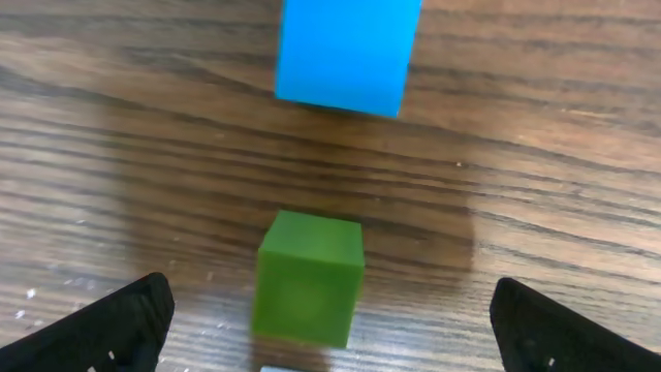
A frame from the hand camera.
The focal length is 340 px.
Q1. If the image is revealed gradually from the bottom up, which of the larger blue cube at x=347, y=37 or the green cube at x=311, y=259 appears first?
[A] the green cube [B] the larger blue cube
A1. [A] the green cube

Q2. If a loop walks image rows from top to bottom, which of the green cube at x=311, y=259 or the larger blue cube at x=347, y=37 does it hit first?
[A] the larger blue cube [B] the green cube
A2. [A] the larger blue cube

